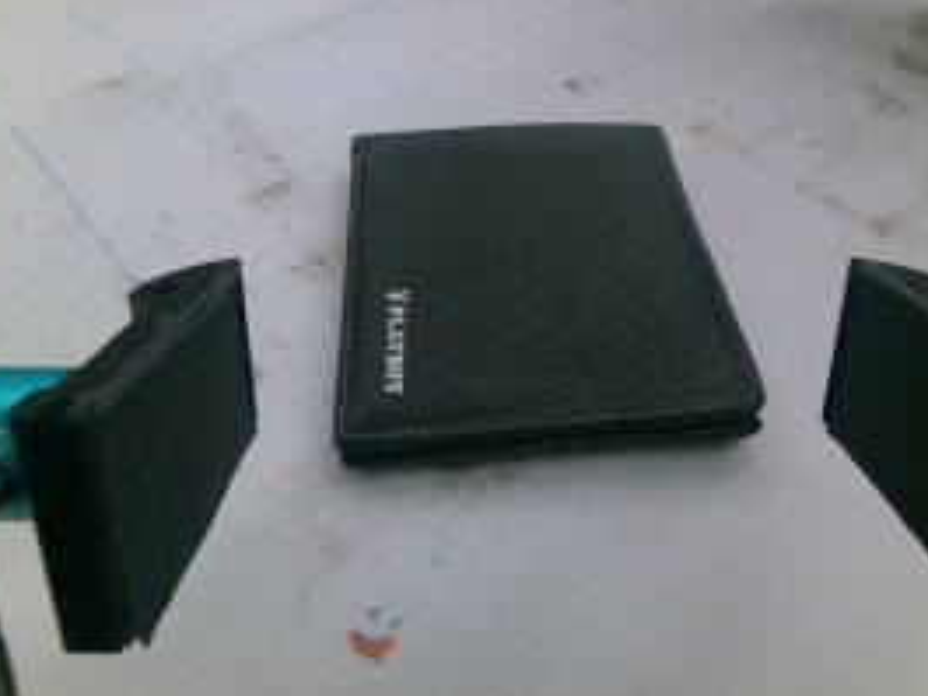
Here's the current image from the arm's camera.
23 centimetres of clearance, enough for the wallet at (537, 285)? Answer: yes
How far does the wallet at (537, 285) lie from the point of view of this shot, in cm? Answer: 19.9 centimetres
